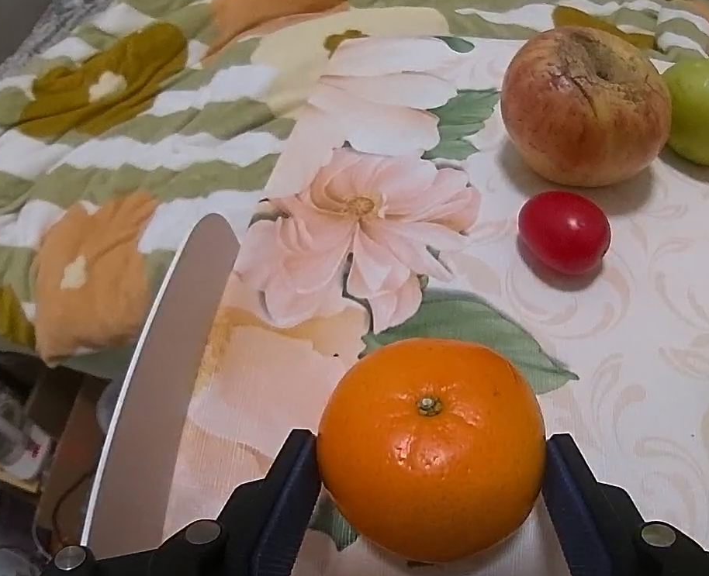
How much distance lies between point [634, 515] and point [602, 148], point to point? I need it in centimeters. Estimated: 13.1 cm.
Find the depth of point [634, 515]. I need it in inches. About 2.8 in from the camera.
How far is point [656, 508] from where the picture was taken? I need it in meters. 0.111 m from the camera.
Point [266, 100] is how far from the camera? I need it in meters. Somewhere near 0.599 m.
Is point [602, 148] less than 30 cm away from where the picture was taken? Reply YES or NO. YES.
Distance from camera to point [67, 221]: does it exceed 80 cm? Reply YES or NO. NO.
